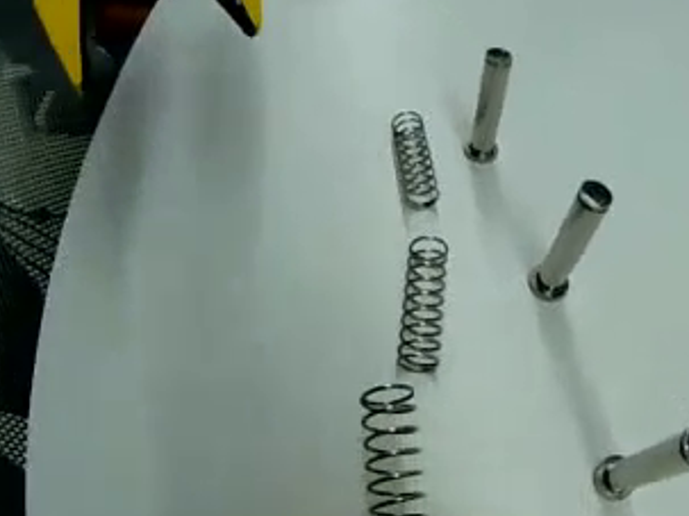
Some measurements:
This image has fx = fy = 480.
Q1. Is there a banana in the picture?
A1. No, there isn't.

Q2. Compared with the point at (198,26), is the point at (517,207) farther from the camera? Write 1 for yes and 0 for no.
A2. 0

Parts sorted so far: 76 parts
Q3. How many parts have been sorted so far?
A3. So far, 76 parts have been sorted.

Q4. Can you see whether the point at (353,53) or the point at (610,444) is farther from the camera?
A4. The point at (353,53)

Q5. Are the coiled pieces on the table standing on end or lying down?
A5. They are lying down on their sides.

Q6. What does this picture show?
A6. It shows metal springs and shiny metal pins set out on a white tabletop, with yellow-and-black gripper tips at the top edge.

Q7. Estimate how far the thin silvery coiled spring at (389,458) lies from the point at (198,26) in the physical scene. (Unit: inches)
A7. About 12.9 inches

Q8. Say the depth of the thin silvery coiled spring at (389,458). (Unit: inches)
A8. About 6.0 inches

